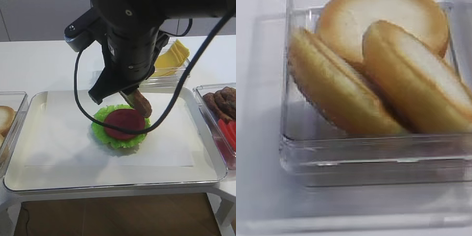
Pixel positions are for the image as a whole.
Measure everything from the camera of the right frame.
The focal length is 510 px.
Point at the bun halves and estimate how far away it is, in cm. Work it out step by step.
Location: (381, 61)
Edge pixels: (370, 26), (460, 132)
Size in the image = √((460 - 370)² + (132 - 26)²) = 139 px
Physical size ≈ 8.0 cm
Distance = focal length × physical size / size in the image = 510 × 8.0 / 139 = 29.4 cm
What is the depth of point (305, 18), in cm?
41.8
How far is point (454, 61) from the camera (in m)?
0.382
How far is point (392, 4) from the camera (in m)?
0.372
